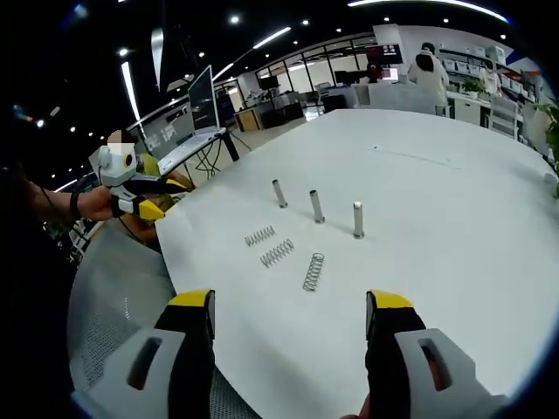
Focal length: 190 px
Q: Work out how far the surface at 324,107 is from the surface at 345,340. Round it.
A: The distance is about 4.84 meters.
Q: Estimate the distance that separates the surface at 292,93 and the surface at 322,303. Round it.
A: ~5.71 meters
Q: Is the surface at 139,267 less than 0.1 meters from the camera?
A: no
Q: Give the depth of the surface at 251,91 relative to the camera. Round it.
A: Roughly 4.54 meters from the viewpoint.
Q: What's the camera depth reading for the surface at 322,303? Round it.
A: Around 0.20 meters.
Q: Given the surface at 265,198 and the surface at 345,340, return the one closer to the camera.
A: I'd say the surface at 345,340.
